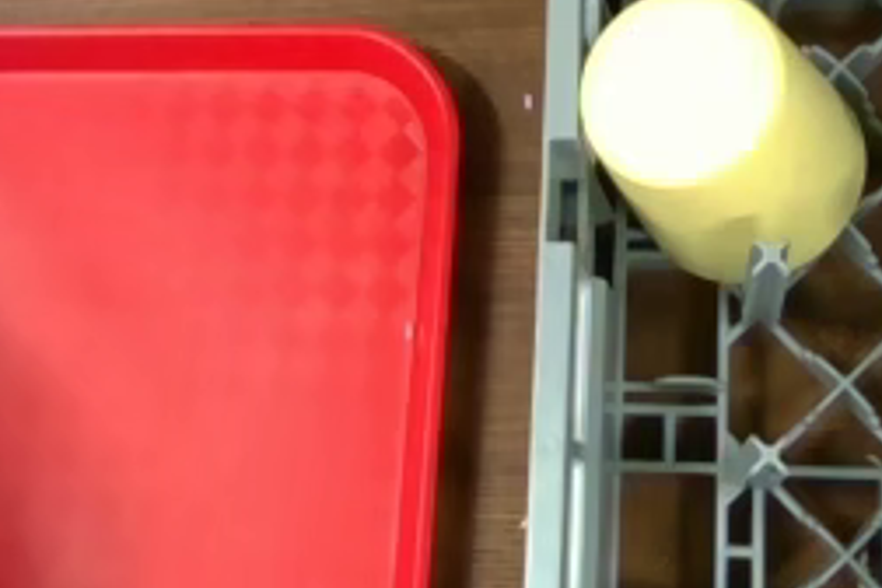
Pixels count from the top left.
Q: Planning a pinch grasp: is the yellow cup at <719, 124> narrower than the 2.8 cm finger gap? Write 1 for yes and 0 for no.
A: 0
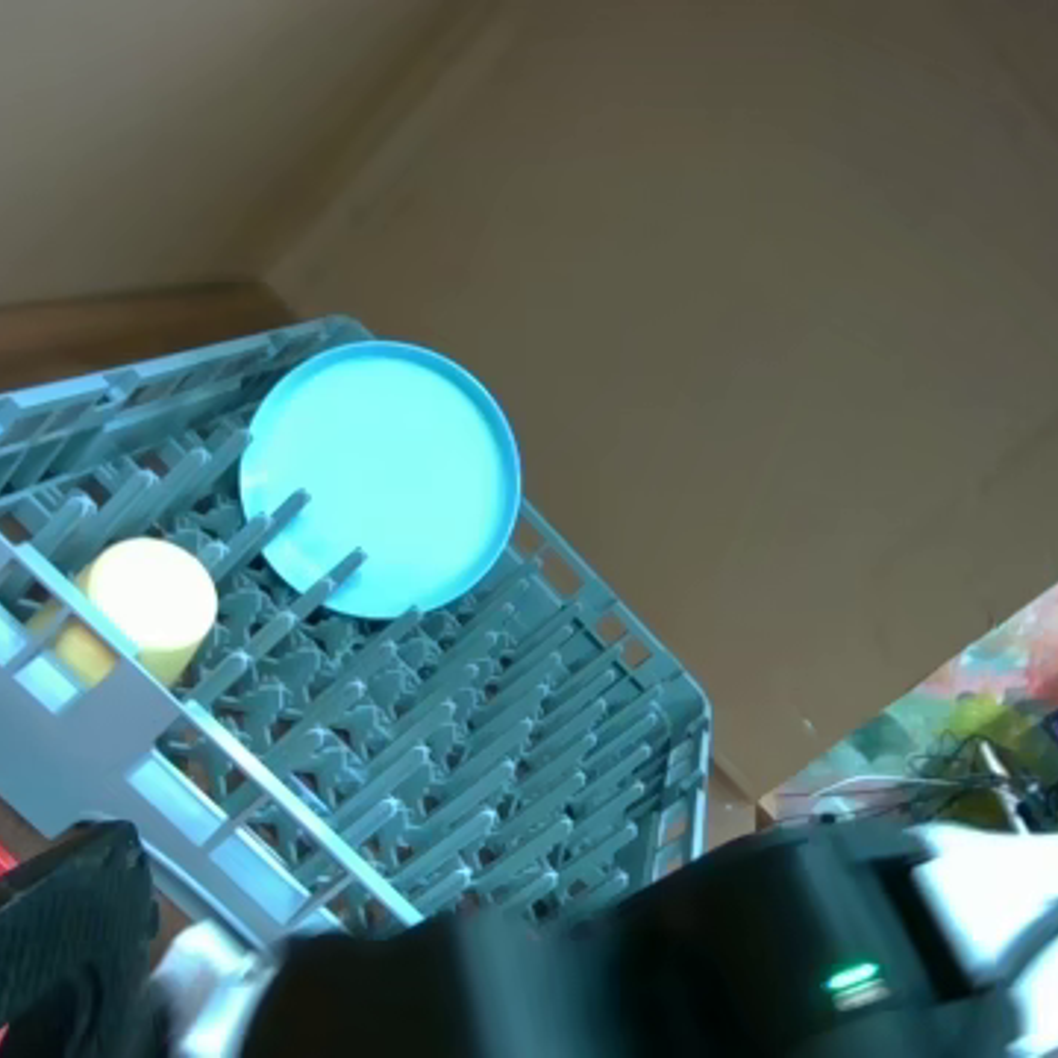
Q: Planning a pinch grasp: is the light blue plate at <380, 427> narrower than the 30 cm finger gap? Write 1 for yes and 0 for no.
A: 1
